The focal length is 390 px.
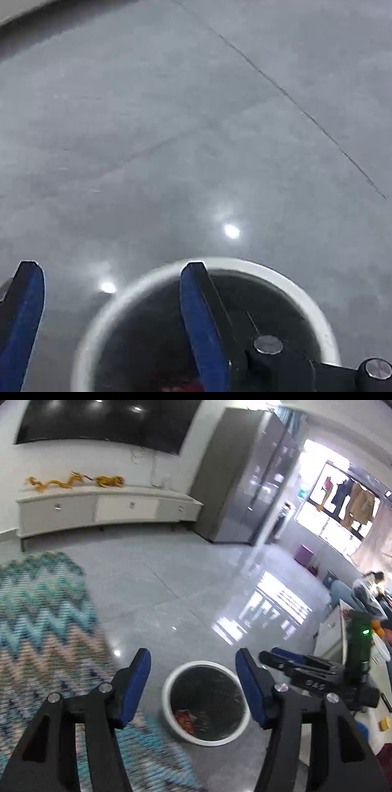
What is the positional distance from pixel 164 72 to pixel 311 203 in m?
0.572

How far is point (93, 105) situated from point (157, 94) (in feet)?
0.588

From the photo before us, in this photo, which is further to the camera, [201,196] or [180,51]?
[180,51]

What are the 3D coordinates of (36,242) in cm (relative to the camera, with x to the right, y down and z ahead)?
(-33.5, 10.2, 76.4)

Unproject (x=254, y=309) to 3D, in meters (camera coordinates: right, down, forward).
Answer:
(0.069, 0.125, 0.415)

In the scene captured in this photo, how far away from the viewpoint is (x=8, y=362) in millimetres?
75

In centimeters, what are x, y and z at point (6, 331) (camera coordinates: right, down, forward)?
(-4.4, 3.3, 8.0)

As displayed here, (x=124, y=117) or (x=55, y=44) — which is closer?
(x=124, y=117)

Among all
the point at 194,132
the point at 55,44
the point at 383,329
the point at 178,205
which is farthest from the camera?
the point at 55,44

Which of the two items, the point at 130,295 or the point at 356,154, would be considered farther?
the point at 356,154

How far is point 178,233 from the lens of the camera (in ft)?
2.420

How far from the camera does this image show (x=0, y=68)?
124.6 cm

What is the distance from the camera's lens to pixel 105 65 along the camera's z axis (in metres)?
1.127

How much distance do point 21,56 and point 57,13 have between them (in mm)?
332

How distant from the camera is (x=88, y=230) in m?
0.767

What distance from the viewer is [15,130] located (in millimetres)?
1001

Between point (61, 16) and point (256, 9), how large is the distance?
809mm

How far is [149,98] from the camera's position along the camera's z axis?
99.4 cm

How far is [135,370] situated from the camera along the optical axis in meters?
0.435

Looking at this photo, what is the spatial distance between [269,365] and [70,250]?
71.9cm

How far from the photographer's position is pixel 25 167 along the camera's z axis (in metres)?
0.903

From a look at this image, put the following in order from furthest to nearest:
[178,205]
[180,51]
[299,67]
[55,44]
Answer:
[55,44] → [180,51] → [299,67] → [178,205]

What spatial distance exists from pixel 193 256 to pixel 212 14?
0.897m
